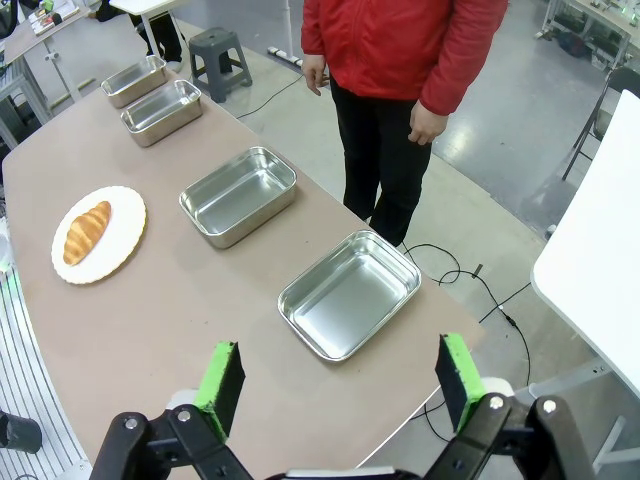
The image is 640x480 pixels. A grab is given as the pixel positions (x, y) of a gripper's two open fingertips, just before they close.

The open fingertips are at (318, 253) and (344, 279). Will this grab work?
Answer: Yes

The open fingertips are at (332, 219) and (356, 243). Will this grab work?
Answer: No

